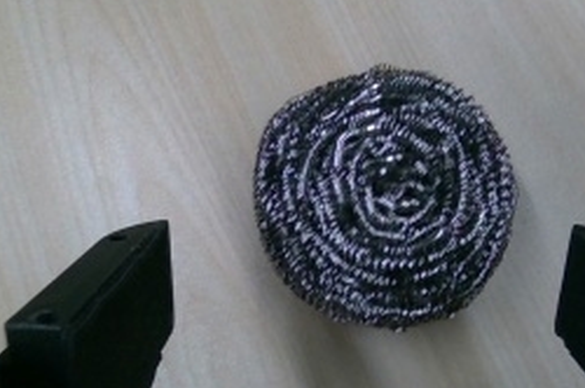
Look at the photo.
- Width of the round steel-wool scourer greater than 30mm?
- yes
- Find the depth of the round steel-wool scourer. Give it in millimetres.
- about 108mm
